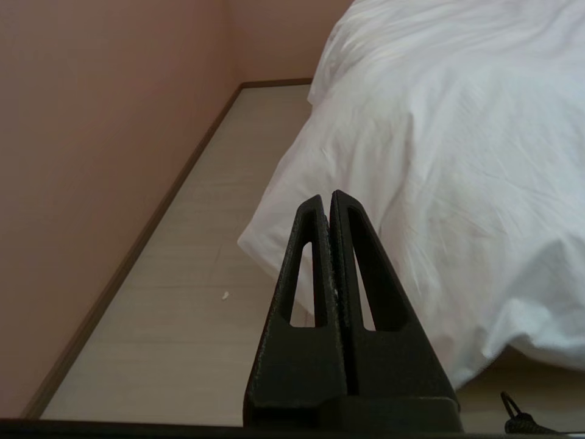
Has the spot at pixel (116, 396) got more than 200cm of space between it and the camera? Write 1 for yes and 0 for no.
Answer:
0
